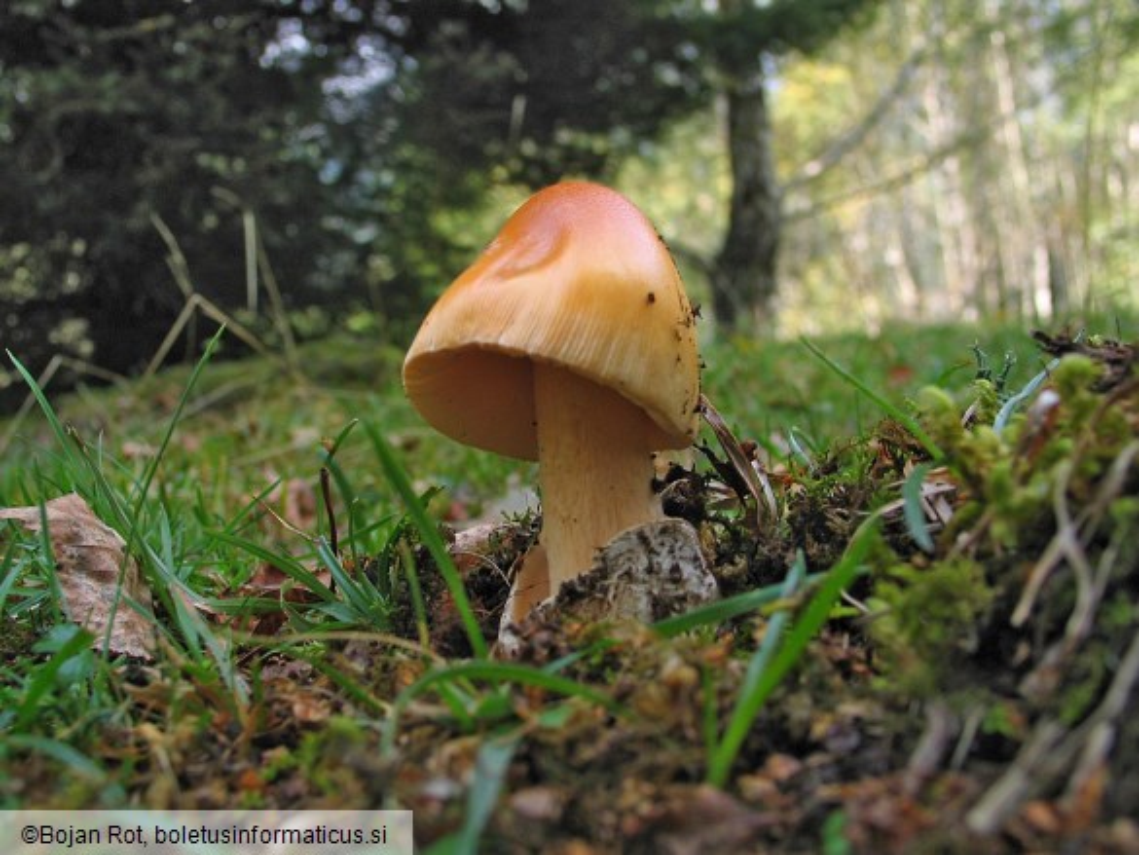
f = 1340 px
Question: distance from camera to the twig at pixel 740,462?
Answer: 12.9 inches

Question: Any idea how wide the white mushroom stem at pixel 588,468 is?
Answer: 1.1 inches

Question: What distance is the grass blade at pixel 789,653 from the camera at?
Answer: 9.6 inches

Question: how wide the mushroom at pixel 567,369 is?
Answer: 2.6 inches

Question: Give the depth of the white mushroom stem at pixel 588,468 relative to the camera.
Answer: 12.7 inches

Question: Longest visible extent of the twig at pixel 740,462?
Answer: 1.4 inches

